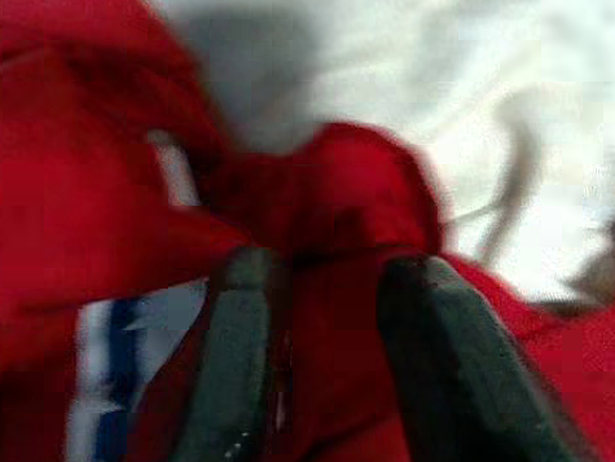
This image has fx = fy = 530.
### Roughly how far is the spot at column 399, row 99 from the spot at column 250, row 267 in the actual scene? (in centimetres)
9.3 cm.

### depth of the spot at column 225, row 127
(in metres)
0.161 m.

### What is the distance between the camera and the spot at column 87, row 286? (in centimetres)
11.9 cm.

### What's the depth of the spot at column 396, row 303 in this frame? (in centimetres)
8.4 cm.

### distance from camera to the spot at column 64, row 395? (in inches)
5.2 in.

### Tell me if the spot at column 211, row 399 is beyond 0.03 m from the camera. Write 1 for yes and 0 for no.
1

